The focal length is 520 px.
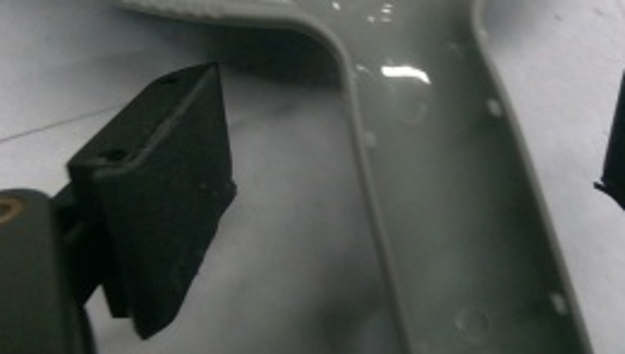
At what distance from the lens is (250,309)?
11.5 centimetres

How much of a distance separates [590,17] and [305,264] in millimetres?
92

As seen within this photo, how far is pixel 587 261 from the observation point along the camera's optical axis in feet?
0.378

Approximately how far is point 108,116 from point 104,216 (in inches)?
2.00

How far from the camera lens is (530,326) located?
0.088 meters

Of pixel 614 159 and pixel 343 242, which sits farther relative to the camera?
pixel 343 242

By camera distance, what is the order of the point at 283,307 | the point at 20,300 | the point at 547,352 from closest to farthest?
the point at 20,300 < the point at 547,352 < the point at 283,307

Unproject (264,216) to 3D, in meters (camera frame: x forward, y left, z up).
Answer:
(0.116, 0.010, -0.008)

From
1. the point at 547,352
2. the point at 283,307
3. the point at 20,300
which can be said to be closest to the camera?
the point at 20,300

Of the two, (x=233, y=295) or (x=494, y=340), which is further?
(x=233, y=295)

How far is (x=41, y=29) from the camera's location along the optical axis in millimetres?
118

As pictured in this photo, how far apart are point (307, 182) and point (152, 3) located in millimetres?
48

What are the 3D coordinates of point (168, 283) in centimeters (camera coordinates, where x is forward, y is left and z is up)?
(8.1, 2.0, -1.5)

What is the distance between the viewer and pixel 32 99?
0.117 meters

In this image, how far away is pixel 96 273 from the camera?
0.076 meters

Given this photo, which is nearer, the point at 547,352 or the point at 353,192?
the point at 547,352

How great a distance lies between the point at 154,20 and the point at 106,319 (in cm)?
6.4

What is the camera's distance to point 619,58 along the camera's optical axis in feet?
0.390

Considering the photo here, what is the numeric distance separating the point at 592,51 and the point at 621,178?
43 millimetres

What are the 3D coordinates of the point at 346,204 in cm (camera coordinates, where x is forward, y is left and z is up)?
(11.6, -0.8, -0.6)

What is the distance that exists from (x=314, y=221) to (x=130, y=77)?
0.166 ft

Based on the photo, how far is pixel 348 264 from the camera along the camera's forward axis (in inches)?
4.54

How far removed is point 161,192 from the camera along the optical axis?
7.8cm
